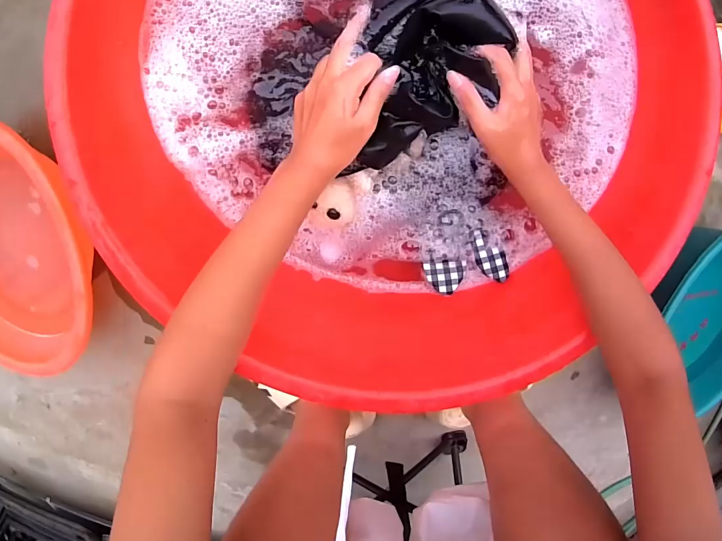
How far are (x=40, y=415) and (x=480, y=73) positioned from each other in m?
1.017

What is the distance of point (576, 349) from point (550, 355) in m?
0.029

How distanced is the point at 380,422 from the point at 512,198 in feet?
1.293

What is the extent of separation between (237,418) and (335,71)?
0.545m

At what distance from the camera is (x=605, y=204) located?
14.50 inches

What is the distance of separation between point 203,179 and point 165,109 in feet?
0.278

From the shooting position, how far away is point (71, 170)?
0.255m

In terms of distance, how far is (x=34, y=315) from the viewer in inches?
17.80

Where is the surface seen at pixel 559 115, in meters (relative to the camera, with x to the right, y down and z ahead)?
(0.203, -0.150, 0.356)

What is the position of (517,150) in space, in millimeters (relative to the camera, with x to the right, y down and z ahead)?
(141, -103, 336)

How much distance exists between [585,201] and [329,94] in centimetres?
29.1

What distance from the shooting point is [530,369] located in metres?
0.351

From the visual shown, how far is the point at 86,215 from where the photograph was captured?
27.1cm

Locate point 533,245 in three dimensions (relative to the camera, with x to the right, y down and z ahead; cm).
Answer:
(19.0, -2.5, 42.4)

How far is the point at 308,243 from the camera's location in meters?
0.439

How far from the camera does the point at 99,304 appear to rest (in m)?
0.548

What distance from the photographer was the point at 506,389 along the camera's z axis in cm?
35.6

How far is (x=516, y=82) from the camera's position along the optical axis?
0.309m
